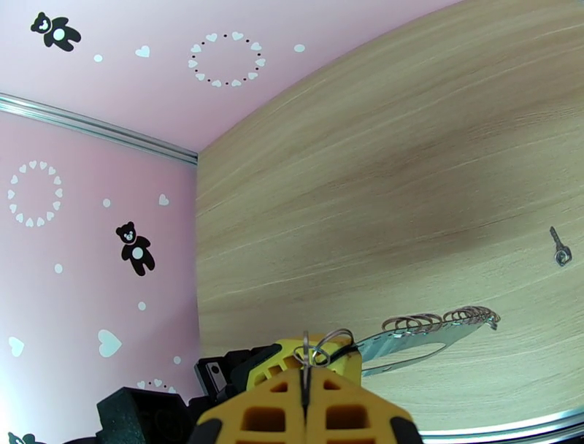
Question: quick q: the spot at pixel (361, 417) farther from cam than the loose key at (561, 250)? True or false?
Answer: false

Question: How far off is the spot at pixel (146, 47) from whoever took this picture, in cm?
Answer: about 48.9 cm

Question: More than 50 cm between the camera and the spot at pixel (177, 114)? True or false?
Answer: true

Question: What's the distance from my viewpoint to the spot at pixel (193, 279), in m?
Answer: about 0.826 m

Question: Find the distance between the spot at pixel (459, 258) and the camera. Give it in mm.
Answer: about 374 mm

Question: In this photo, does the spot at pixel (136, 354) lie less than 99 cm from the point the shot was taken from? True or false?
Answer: true

